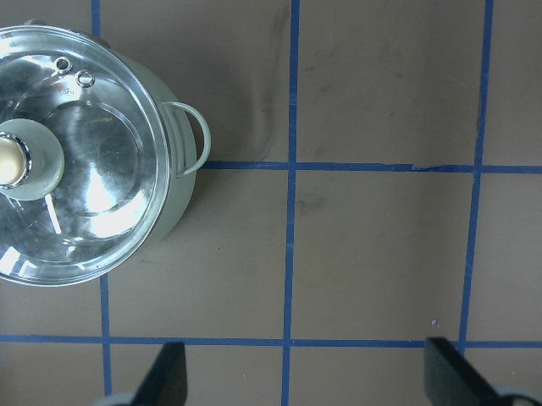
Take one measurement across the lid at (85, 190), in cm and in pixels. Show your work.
Physical size: about 22.6 cm
Edges: (85, 35), (85, 279)
Apparent size = 279 - 35 = 244 px
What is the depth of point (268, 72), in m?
0.483
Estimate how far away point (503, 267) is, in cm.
51.7
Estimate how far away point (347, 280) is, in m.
0.519
